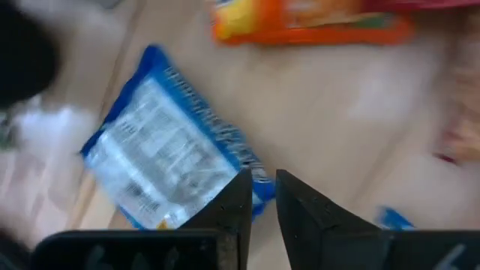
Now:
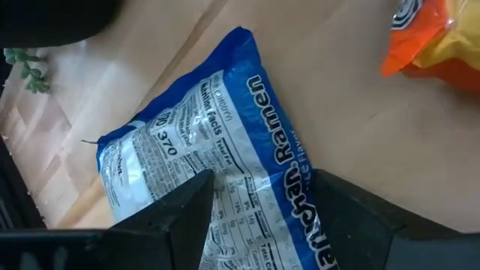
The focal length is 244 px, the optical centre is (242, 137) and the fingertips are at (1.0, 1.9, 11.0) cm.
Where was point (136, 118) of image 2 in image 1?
[105, 122]
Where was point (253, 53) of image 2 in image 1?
[162, 57]
